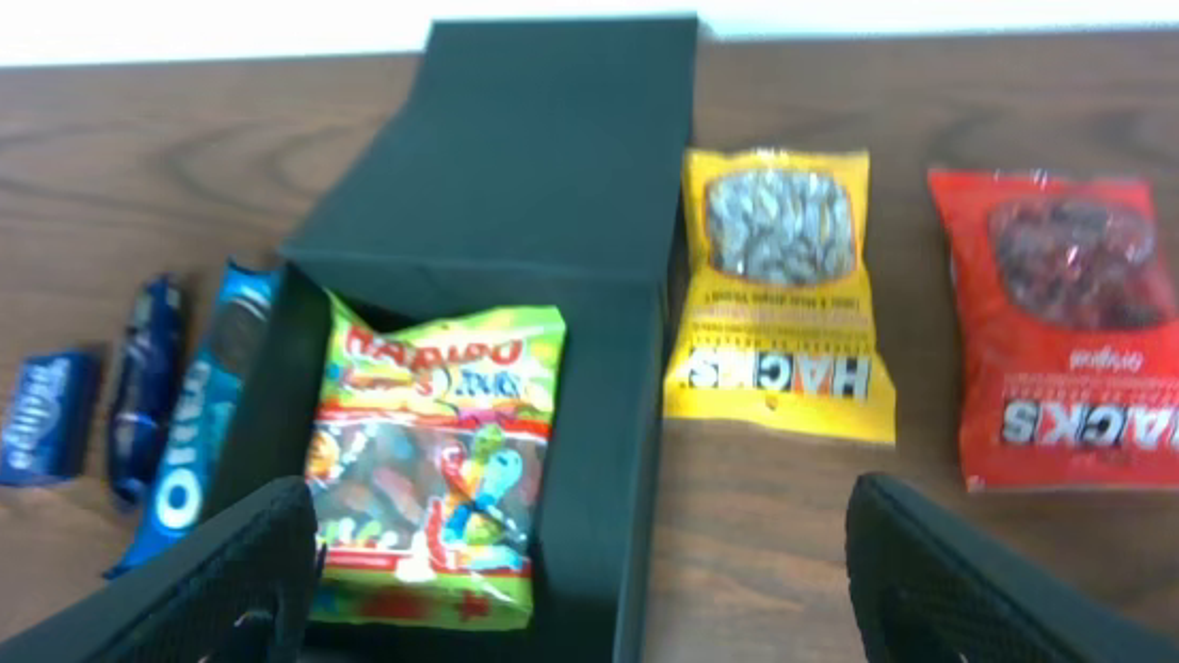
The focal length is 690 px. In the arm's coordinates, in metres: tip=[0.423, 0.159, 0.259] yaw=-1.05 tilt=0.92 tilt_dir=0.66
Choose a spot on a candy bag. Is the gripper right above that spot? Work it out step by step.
Candy bag: at (1092, 414)
Where the gripper would land: (669, 602)
Error right in the picture: about 0.200 m
Error up in the picture: about 0.077 m
Picture right, in the arm's axes = (cos(yaw), sin(yaw)) = (cos(-1.05), sin(-1.05)) = (0.498, -0.867)
Picture up, in the arm's axes = (-sin(yaw), cos(yaw)) = (0.867, 0.498)
Move = error right * picture right + error up * picture up = 0.200 * (0.498, -0.867) + 0.077 * (0.867, 0.498) = (0.166, -0.135) m
New position = tip + move = (0.423, 0.159) + (0.166, -0.135) = (0.589, 0.024) m
Length of the move = sqrt(0.166^2 + (-0.135)^2) = 0.214 m
Lined up (within 0.02 m)? 0.214 >= 0.02, so no
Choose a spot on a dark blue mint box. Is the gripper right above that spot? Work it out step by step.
Dark blue mint box: at (45, 435)
Where the gripper would land: (669, 602)
Error right in the picture: about -0.357 m
Error up in the picture: about 0.086 m
Picture right, in the arm's axes = (cos(yaw), sin(yaw)) = (cos(-1.05), sin(-1.05)) = (0.498, -0.867)
Picture up, in the arm's axes = (-sin(yaw), cos(yaw)) = (0.867, 0.498)
Move = error right * picture right + error up * picture up = -0.357 * (0.498, -0.867) + 0.086 * (0.867, 0.498) = (-0.103, 0.352) m
New position = tip + move = (0.423, 0.159) + (-0.103, 0.352) = (0.320, 0.511) m
Length of the move = sqrt((-0.103)^2 + 0.352^2) = 0.367 m
Lined up (within 0.02 m)? 0.367 >= 0.02, so no
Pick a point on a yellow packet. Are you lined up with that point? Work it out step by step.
Yellow packet: at (779, 367)
Where the gripper would land: (669, 602)
Error right in the picture: about 0.062 m
Error up in the picture: about 0.108 m
Picture right, in the arm's axes = (cos(yaw), sin(yaw)) = (cos(-1.05), sin(-1.05)) = (0.498, -0.867)
Picture up, in the arm's axes = (-sin(yaw), cos(yaw)) = (0.867, 0.498)
Move = error right * picture right + error up * picture up = 0.062 * (0.498, -0.867) + 0.108 * (0.867, 0.498) = (0.125, 0.000) m
New position = tip + move = (0.423, 0.159) + (0.125, 0.000) = (0.548, 0.159) m
Length of the move = sqrt(0.125^2 + 0.000^2) = 0.125 m
Lined up (within 0.02 m)? 0.125 >= 0.02, so no
